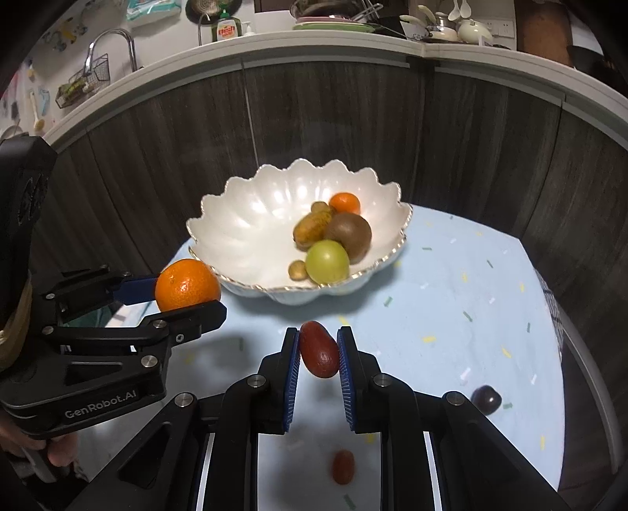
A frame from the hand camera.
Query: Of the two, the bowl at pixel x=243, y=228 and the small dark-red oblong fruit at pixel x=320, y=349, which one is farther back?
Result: The bowl.
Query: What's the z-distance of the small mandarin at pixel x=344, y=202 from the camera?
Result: The small mandarin at pixel x=344, y=202 sits about 329 mm away.
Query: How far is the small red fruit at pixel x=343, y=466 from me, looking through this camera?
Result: Somewhere near 140 mm.
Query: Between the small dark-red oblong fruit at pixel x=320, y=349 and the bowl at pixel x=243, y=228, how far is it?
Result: About 290 mm.
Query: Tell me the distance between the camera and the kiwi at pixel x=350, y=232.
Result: Close to 271 mm.
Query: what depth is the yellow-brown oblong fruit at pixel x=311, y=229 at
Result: About 293 mm from the camera.
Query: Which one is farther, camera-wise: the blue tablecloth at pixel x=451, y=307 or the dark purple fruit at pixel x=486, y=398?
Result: The blue tablecloth is farther.
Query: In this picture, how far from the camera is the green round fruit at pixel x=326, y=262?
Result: It's 246 mm away.
